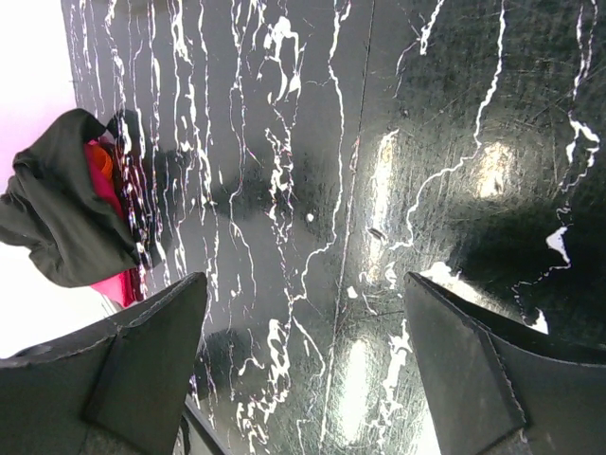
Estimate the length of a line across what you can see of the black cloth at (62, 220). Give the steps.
Physical size ~ 20.8 cm
Edges: (40, 137), (79, 285)
Apparent size = sqrt((79 - 40)**2 + (285 - 137)**2) = 153 px
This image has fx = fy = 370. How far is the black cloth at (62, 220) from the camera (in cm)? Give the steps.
Depth = focal length * physical size / apparent size = 370 * 20.8 / 153 = 50.3 cm
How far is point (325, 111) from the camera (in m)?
0.190
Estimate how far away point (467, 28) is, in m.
0.131
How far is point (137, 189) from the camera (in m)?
0.440
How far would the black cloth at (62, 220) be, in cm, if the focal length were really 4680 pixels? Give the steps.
Depth = focal length * physical size / apparent size = 4680 * 20.8 / 153 = 636.2 cm
